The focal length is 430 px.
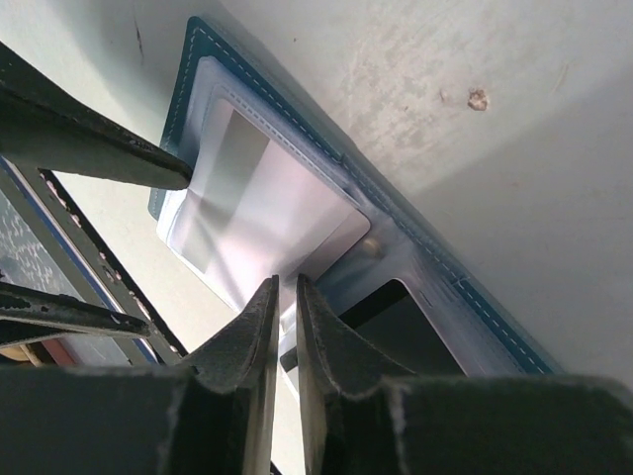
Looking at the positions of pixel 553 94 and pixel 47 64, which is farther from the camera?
pixel 47 64

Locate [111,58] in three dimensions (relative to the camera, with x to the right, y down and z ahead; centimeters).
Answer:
(-7.9, -6.9, 15.9)

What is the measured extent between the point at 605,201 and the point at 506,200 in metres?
0.017

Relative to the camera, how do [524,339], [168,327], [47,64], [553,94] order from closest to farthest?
[553,94], [524,339], [47,64], [168,327]

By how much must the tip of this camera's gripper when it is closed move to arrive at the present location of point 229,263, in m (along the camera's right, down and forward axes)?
(-0.022, -0.007, 0.007)

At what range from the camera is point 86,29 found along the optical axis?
0.523 ft

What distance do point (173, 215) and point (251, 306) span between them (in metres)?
0.068

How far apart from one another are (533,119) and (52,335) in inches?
5.70

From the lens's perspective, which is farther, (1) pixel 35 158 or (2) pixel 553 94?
(1) pixel 35 158

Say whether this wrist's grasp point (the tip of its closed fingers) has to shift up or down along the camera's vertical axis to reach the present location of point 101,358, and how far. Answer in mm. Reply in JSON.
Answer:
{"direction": "down", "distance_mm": 122}

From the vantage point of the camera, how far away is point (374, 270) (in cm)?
11.7

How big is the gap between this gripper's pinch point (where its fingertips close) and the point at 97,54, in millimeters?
120

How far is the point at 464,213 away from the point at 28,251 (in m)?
0.475

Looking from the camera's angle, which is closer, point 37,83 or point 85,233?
point 37,83

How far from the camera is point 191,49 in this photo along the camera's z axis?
12.4 centimetres

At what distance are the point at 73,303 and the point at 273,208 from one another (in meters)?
0.063

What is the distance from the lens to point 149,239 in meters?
0.224

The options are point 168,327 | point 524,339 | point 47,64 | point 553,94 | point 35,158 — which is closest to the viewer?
point 553,94

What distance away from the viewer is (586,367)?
0.102m

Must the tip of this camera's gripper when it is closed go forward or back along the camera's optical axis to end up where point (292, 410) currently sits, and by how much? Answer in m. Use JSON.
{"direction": "forward", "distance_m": 0.072}

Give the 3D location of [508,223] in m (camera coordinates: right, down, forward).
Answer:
(0.042, -0.003, 0.095)

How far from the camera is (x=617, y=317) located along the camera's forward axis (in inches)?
3.58

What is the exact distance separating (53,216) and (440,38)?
1.055 ft

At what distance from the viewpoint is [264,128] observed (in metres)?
0.112

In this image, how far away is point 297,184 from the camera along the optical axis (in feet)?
0.382

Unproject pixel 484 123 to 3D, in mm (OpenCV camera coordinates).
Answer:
(34, -23, 87)

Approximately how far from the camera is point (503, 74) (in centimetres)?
8.1
